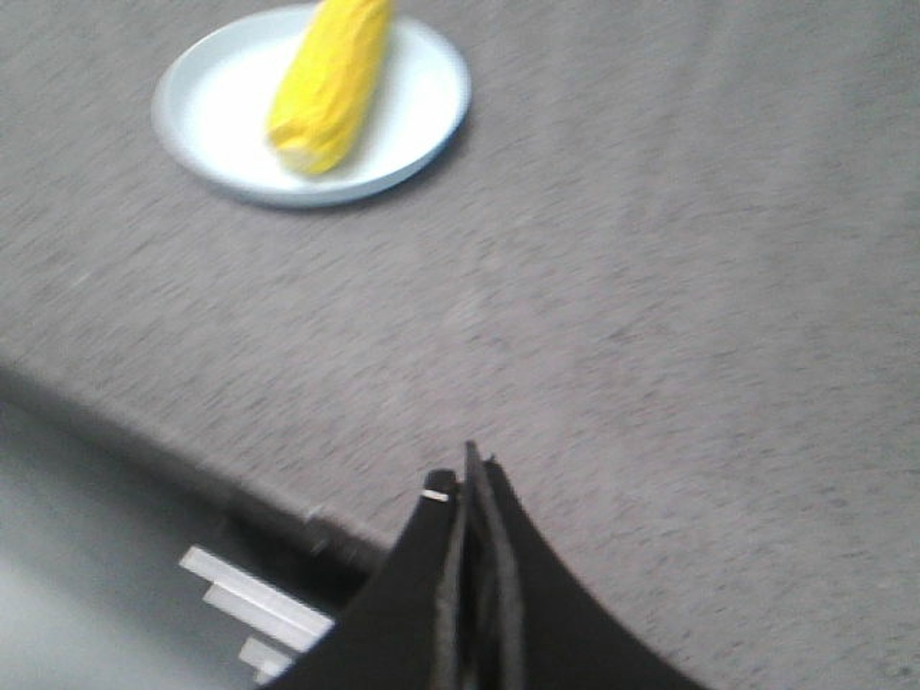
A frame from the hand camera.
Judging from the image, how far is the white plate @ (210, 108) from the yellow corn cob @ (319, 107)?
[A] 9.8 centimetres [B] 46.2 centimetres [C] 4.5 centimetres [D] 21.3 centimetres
[A]
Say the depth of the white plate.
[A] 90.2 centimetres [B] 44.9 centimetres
[B]
